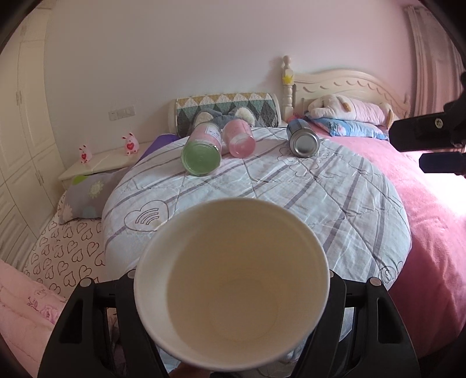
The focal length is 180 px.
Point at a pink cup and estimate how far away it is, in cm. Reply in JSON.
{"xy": [236, 133], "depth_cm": 33.0}
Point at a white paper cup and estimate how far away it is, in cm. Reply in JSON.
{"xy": [232, 280], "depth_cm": 8.3}
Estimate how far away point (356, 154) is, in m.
0.355
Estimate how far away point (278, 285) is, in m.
0.077
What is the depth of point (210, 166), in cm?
29.2
